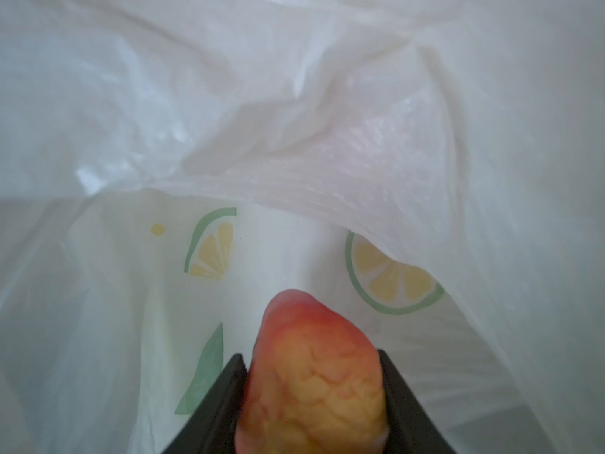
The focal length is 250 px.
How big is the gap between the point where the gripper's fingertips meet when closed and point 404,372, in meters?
0.07

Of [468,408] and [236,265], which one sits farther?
[236,265]

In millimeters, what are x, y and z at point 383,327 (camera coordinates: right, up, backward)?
(45, -51, -140)

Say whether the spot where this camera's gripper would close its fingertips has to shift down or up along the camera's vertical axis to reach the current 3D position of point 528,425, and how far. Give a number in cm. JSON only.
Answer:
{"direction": "down", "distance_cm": 2.8}

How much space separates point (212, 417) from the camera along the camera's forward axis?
0.225ft

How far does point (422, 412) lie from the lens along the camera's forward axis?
6.9 centimetres

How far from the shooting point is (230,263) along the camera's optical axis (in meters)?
0.18

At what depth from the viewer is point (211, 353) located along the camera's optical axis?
7.03 inches

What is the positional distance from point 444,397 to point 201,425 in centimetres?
11.4

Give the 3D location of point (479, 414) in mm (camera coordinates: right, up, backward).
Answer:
(80, -79, -116)

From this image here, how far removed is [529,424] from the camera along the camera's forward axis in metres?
0.11

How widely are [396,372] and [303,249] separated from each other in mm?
91

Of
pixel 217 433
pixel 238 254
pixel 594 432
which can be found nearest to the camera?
pixel 217 433

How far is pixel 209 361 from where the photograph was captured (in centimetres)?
17.8

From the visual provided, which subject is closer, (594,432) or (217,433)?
(217,433)

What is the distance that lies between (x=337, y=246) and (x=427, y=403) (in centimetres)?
8.6

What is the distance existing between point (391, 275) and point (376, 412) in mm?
71

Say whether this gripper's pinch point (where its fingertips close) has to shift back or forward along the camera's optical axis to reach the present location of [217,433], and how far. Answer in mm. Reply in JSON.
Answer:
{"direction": "back", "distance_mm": 26}

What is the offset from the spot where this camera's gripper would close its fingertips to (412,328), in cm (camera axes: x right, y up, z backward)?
(5.8, 0.0, -3.9)

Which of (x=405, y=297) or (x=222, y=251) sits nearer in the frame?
(x=405, y=297)

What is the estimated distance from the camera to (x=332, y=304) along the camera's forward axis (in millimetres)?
154

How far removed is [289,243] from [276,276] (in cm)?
2.2

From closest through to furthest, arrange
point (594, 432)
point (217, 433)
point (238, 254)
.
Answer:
point (217, 433) → point (594, 432) → point (238, 254)

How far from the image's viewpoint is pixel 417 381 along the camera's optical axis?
5.06 inches

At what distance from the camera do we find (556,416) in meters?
0.10

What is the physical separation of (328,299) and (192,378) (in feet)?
0.38

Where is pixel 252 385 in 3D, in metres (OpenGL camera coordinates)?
(-0.018, -0.052, -0.091)
